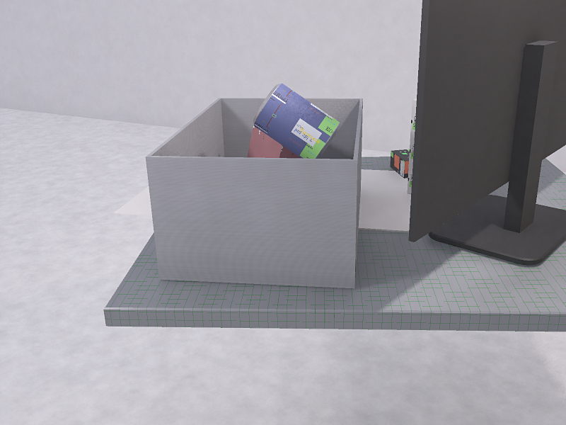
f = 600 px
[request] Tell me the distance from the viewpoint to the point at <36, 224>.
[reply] 2.599 m
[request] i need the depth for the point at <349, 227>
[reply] 0.737 m
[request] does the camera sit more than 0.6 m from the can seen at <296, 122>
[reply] yes
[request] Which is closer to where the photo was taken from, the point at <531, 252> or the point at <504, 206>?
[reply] the point at <531, 252>
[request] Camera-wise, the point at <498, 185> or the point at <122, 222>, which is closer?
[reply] the point at <498, 185>
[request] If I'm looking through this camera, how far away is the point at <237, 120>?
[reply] 1.095 m
